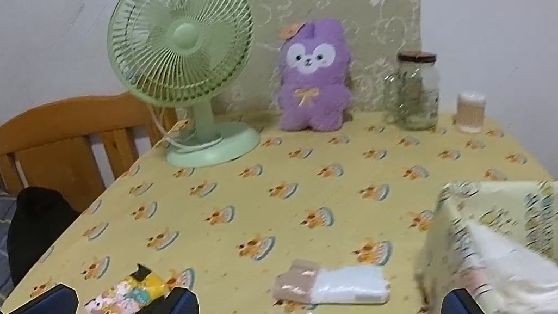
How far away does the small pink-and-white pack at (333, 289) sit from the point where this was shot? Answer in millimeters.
Around 264 mm.
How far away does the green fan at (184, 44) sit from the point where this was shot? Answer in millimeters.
Around 382 mm.
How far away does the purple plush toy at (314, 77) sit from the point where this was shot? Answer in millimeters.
Around 575 mm.
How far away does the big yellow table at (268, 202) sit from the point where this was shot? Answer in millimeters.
Around 413 mm.
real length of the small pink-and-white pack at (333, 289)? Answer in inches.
Around 3.7 in.
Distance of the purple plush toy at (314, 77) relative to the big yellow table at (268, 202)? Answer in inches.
Around 11.1 in.
